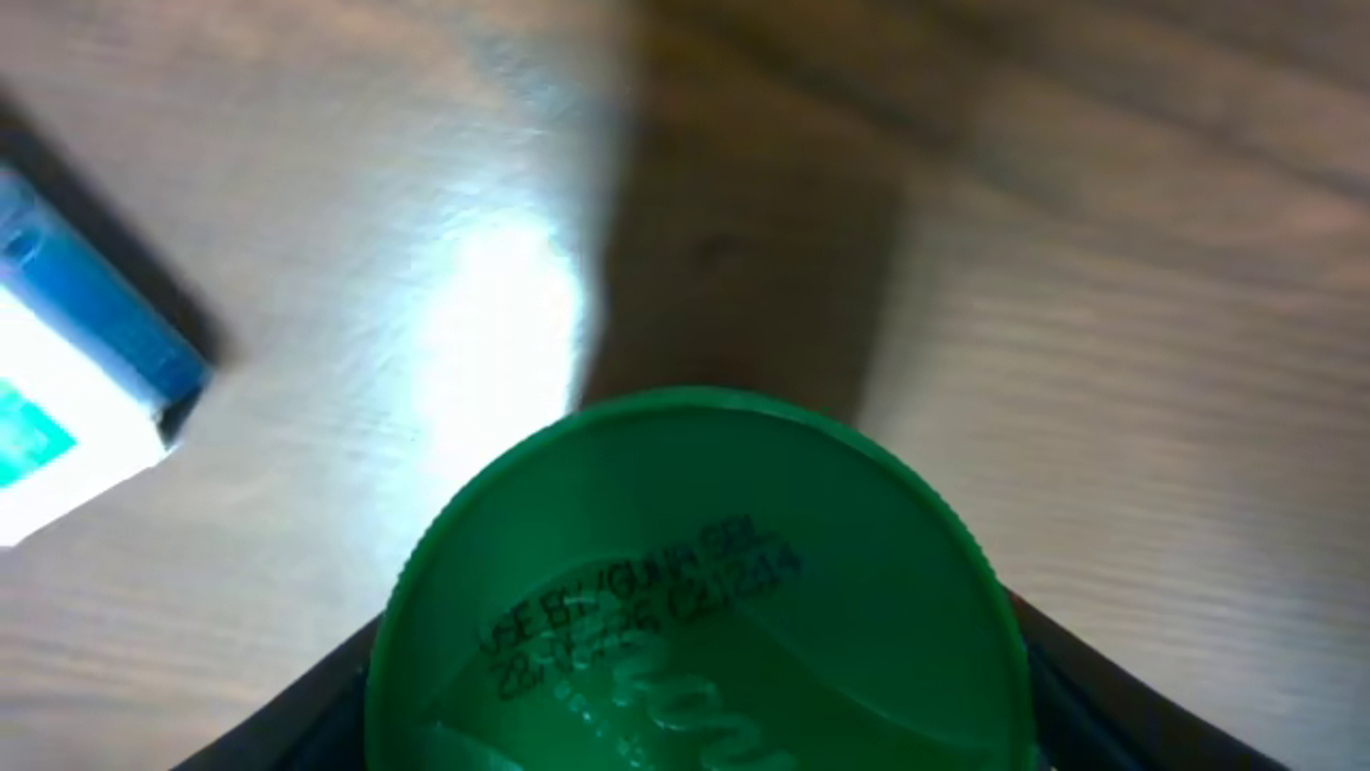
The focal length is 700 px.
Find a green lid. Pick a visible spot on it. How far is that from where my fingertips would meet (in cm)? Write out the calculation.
Where the fingertips would meet: pixel (677, 638), depth ≈ 9.5 cm
Green lid: pixel (701, 596), depth ≈ 6.4 cm
Forward = object depth − fingertip depth = 6.4 − 9.5 = -3.1 cm
Right of the fingertips ≈ 0.2 cm
Down from the fingertips ≈ -1.5 cm
Distance = √(forward² + right² + down²) = √((-3.1)² + 0.2² + (-1.5)²) = 3.4 cm
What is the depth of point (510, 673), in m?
0.064
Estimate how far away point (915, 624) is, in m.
0.064
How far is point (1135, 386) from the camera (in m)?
0.146
